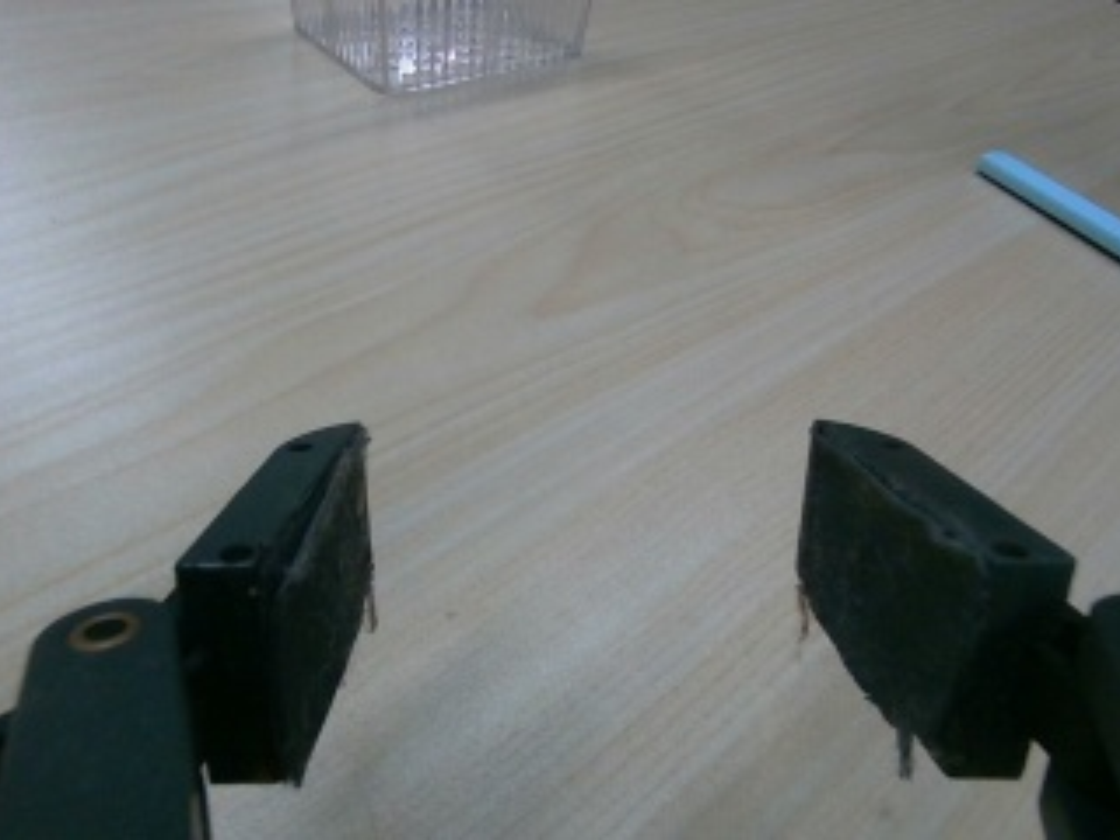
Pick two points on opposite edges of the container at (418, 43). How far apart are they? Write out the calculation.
Real size ≈ 10.8 cm
Edge pixels: (316, 45), (582, 45)
Size in the image = 582 − 316 = 266 px
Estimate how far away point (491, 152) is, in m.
0.256
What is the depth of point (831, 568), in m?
0.093
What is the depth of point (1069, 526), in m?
0.163
